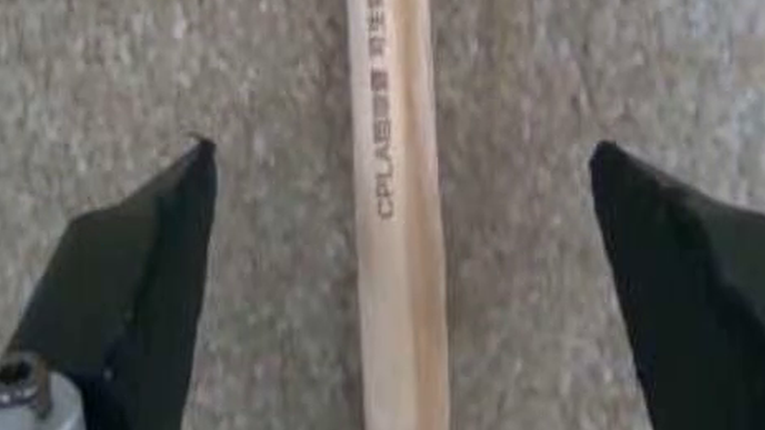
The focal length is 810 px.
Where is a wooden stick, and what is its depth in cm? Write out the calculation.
Position in the image: (389, 30)
Endpoints: (354, 174), (438, 170)
Size in the image = √((438 - 354)² + (174 - 170)²) = 84 px
True size ≈ 1.4 cm
Distance = focal length × true size / size in the image = 810 × 1.4 / 84 = 13.5 cm
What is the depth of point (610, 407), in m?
0.15
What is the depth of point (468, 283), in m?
0.15
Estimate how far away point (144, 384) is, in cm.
9.2
